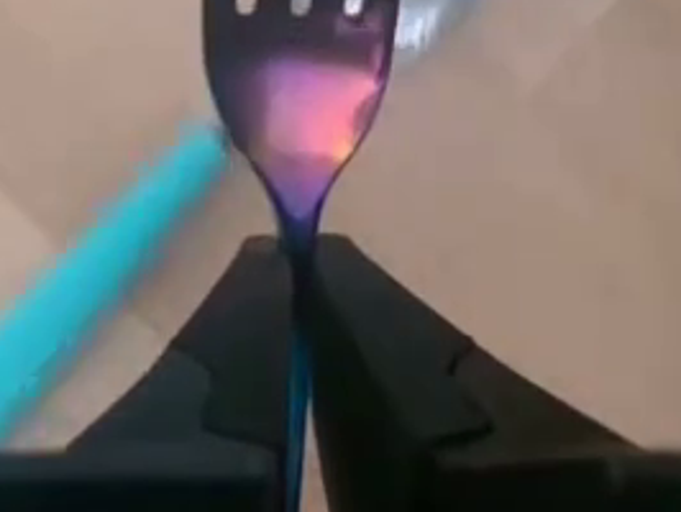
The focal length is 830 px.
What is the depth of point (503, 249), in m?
0.18
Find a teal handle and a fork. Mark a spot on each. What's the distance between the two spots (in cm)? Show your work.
Teal handle: pixel (1, 380), depth ~ 17.5 cm
Fork: pixel (295, 62), depth ~ 10.6 cm
Offset across the image ~ 8.4 cm
Depth offset = 17.5 - 10.6 = 6.9 cm
Straight-line distance = sqrt(offset across the image**2 + depth offset**2) = sqrt(8.4**2 + 6.9**2) = 10.9 cm
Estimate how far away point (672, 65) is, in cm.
18.1
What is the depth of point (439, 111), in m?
0.19
